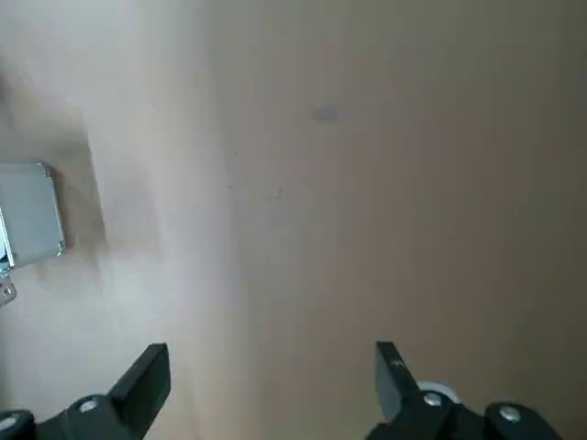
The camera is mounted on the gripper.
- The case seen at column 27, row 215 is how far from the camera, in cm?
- 55.3 centimeters
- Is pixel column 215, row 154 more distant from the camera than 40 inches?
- no
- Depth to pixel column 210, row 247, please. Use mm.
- 618 millimeters
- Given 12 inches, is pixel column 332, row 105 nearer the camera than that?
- no
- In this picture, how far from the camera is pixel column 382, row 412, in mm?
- 644 millimeters
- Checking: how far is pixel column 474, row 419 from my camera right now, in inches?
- 3.9 inches
